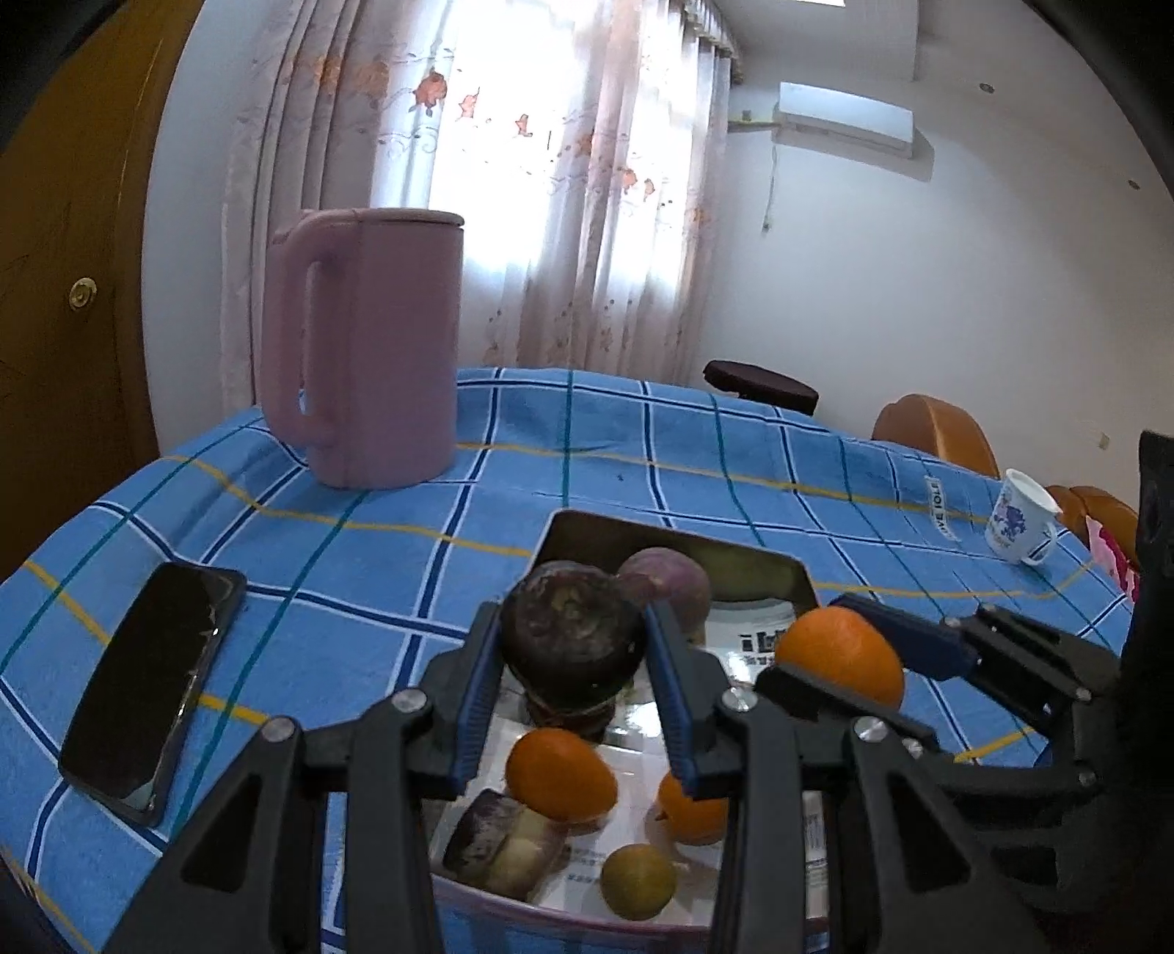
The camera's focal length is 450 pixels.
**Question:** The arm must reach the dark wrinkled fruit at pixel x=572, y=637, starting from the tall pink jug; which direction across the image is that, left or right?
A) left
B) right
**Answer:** B

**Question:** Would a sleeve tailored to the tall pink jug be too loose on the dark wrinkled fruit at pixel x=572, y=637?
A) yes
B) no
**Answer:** A

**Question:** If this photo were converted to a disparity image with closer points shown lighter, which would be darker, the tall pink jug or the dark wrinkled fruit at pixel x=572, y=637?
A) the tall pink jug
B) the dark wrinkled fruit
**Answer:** A

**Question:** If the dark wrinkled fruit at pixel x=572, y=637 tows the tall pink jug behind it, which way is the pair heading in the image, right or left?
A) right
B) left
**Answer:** A

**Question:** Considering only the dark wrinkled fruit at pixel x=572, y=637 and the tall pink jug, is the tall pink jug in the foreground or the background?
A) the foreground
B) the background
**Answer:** B

